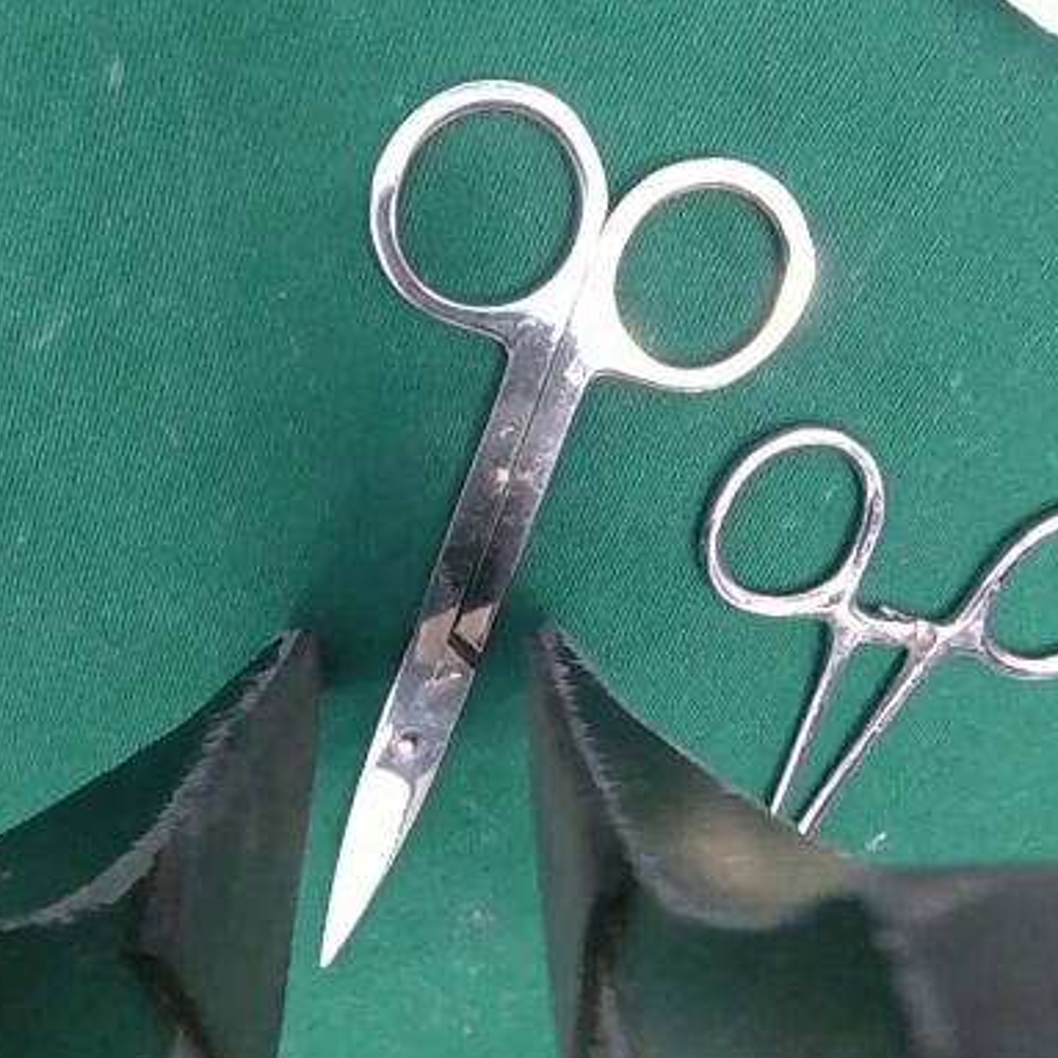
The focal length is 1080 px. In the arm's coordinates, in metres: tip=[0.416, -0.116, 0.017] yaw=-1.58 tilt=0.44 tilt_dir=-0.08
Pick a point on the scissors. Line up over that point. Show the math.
Scissors: pixel (562, 332)
Spot straight below the gripper: (425, 642)
Error right in the picture ≈ 0.017 m
Error up in the picture ≈ 0.044 m
Picture right, in the arm's axes = (cos(yaw), sin(yaw)) = (cos(-1.58), sin(-1.58)) = (-0.009, -1.000)
Picture up, in the arm's axes = (-sin(yaw), cos(yaw)) = (1.000, -0.009)
Move = error right × picture right + error up × picture up = 0.017 × (-0.009, -1.000) + 0.044 × (1.000, -0.009) = (0.044, -0.017) m
New position = tip + move = (0.416, -0.116) + (0.044, -0.017) = (0.460, -0.133) m
Length of the move = √(0.044² + (-0.017)²) = 0.047 m
Already lined up (within 0.02 m)? 0.047 ≥ 0.02, so no
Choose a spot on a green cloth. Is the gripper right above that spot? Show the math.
Green cloth: pixel (15, 388)
Spot straight below the gripper: (425, 642)
Error right in the picture ≈ -0.049 m
Error up in the picture ≈ 0.038 m
Picture right, in the arm's axes = (cos(yaw), sin(yaw)) = (cos(-1.58), sin(-1.58)) = (-0.009, -1.000)
Picture up, in the arm's axes = (-sin(yaw), cos(yaw)) = (1.000, -0.009)
Move = error right × picture right + error up × picture up = -0.049 × (-0.009, -1.000) + 0.038 × (1.000, -0.009) = (0.038, 0.049) m
New position = tip + move = (0.416, -0.116) + (0.038, 0.049) = (0.454, -0.067) m
Length of the move = √(0.038² + 0.049²) = 0.062 m
Lined up (within 0.02 m)? 0.062 ≥ 0.02, so no
